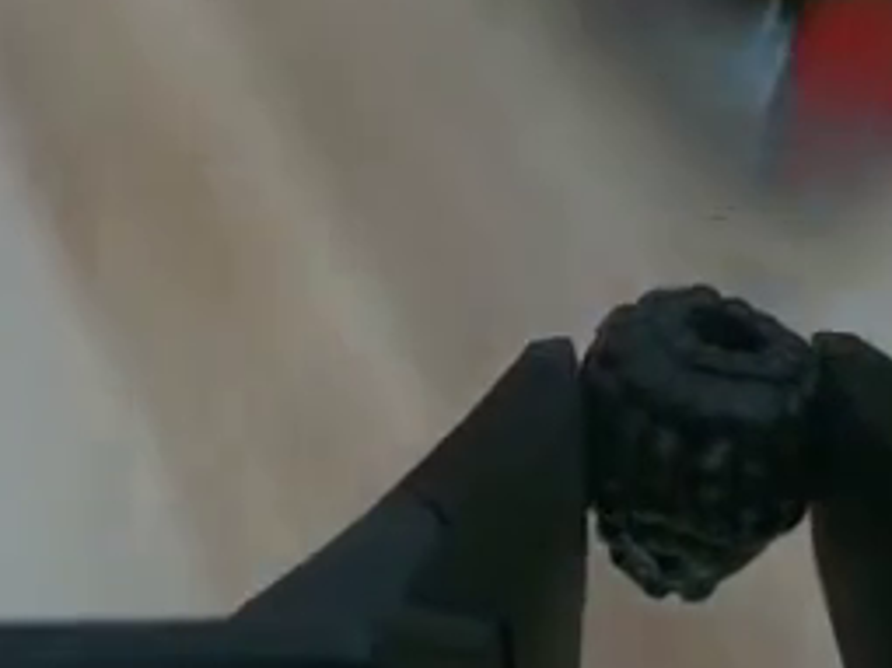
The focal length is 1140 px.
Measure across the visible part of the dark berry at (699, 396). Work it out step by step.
Actual span: about 2.9 cm
Opposite edges: (699, 285), (699, 599)
Apparent span = 599 - 285 = 314 px
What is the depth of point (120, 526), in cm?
19.4
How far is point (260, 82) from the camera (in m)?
0.21
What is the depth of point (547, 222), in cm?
20.6
